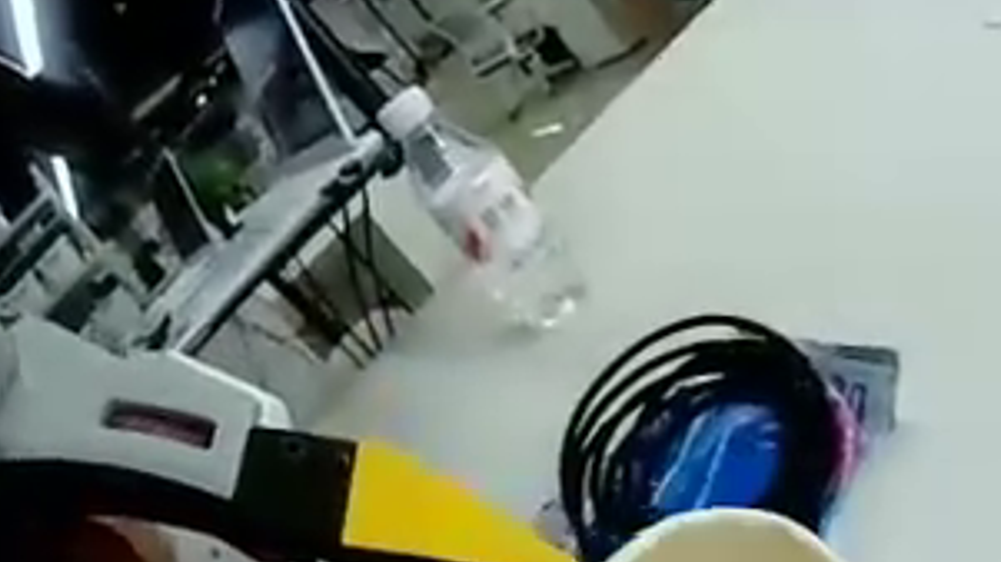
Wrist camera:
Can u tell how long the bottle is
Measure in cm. In the real world, the longest dimension of the bottle is about 18 cm.
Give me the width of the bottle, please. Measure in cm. To grasp the bottle, the gripper must open about 6 cm.
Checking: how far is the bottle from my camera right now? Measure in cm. The range from the camera to the bottle is 41 cm.
